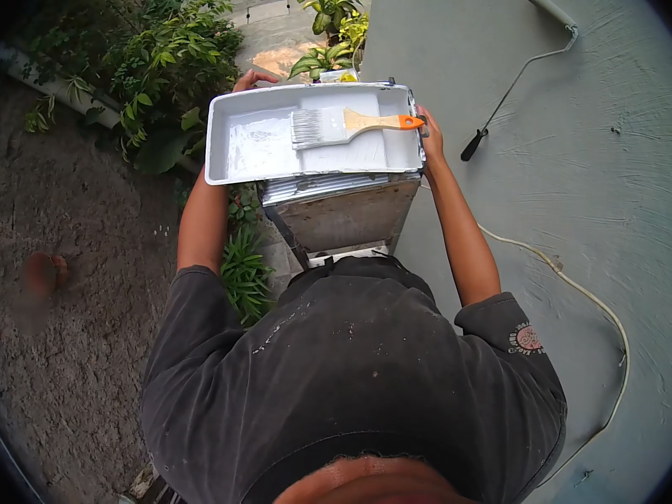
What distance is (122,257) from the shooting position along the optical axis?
116.6cm

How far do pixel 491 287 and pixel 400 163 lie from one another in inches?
10.51

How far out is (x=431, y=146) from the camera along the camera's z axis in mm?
426

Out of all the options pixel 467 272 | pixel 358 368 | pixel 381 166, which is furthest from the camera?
pixel 467 272

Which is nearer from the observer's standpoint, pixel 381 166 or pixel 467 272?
pixel 381 166

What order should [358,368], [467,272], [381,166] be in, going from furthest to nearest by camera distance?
[467,272] > [381,166] > [358,368]

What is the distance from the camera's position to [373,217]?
54.2 centimetres

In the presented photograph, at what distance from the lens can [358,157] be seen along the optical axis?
365mm

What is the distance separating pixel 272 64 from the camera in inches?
91.01

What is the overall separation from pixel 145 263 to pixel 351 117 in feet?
5.632

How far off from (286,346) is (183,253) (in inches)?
9.88

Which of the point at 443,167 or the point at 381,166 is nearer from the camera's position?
the point at 381,166

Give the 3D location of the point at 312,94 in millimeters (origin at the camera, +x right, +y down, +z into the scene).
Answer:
(-37, -247, 350)

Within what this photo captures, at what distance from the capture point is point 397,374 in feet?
0.669

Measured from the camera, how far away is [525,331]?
25.8 cm

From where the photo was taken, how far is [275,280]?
2.422 meters

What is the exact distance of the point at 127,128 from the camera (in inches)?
41.11

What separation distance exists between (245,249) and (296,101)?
165.7 cm

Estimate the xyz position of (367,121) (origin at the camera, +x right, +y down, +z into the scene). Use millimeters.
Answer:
(47, -195, 348)

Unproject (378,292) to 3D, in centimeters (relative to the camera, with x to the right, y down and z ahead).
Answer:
(6.1, 5.8, 36.7)

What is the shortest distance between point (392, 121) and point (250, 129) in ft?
0.760

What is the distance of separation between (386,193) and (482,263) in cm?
21.1
